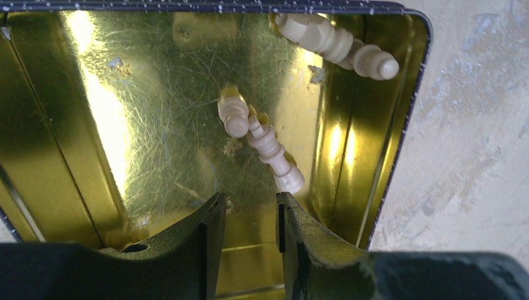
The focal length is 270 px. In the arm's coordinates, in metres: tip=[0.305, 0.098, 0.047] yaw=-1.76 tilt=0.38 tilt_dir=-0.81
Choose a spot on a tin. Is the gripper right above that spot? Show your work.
Tin: pixel (156, 75)
Going straight down, the gripper lands at: (245, 167)
Error right in the image ≈ -0.044 m
Error up in the image ≈ 0.061 m
Image right, in the arm's axes = (cos(yaw), sin(yaw)) = (cos(-1.76), sin(-1.76)) = (-0.188, -0.982)
Image up, in the arm's axes = (-sin(yaw), cos(yaw)) = (0.982, -0.188)
Move = error right × image right + error up × image up = -0.044 × (-0.188, -0.982) + 0.061 × (0.982, -0.188) = (0.068, 0.032) m
Goal = tip + move = (0.305, 0.098) + (0.068, 0.032) = (0.373, 0.130) m
Length of the move = √(0.068² + 0.032²) = 0.075 m
Lined up (within 0.02 m)? 0.075 ≥ 0.02, so no
